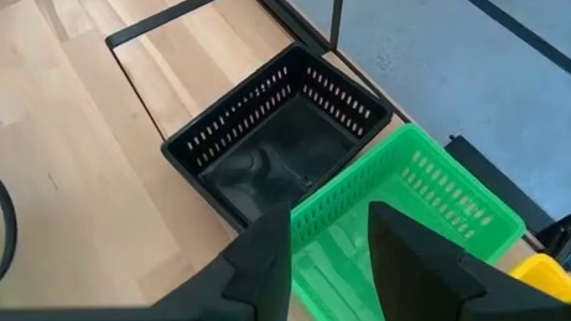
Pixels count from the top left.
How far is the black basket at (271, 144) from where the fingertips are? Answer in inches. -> 10.8
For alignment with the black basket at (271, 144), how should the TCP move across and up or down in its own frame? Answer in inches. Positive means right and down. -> -1.4, 2.7
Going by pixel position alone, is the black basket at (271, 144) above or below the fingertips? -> above
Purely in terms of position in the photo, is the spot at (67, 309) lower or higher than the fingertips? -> lower
